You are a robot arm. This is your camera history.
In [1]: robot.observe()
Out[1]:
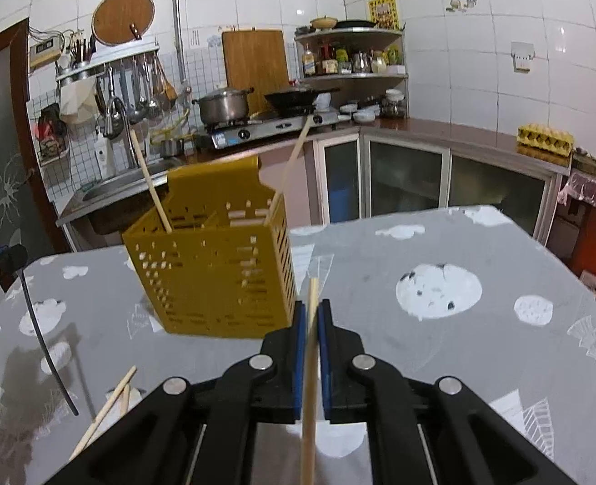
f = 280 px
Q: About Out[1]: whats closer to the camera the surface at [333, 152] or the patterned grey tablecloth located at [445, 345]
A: The patterned grey tablecloth located at [445, 345].
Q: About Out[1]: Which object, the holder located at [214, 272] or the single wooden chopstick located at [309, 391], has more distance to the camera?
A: The holder.
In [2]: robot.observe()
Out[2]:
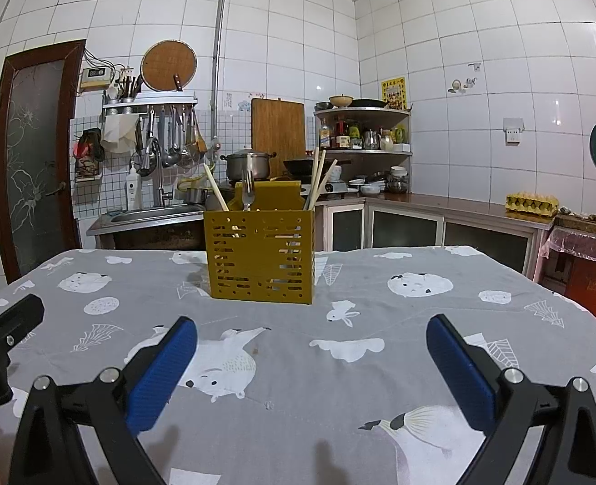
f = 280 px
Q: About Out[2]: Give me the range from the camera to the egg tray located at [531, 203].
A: 106.1 centimeters.
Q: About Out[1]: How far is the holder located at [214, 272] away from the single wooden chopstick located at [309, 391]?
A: 16.1 centimeters.
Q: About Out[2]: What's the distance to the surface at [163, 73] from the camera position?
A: 136.0 centimeters.
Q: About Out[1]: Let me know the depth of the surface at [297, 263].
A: 37.8 centimeters.
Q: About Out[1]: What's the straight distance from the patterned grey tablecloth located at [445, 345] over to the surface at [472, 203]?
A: 112.1 centimeters.
